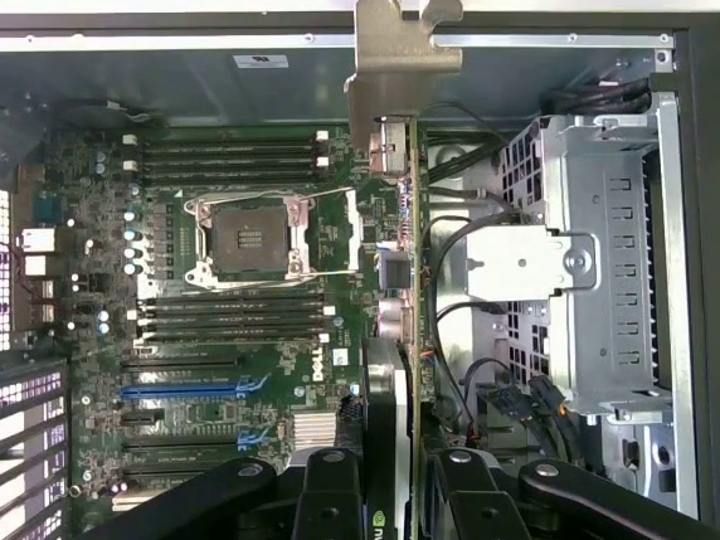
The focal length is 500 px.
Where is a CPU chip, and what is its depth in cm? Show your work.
Position in the image: (249, 238)
Opposite edges: (211, 241), (287, 238)
Size in the image = √((287 − 211)² + (241 − 238)²) = 76 px
Physical size ≈ 5.9 cm
Depth = focal length × physical size / size in the image = 500 × 5.9 / 76 = 38.8 cm
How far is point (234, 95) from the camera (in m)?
0.337
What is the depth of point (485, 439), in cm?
33.3
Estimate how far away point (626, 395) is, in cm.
30.2
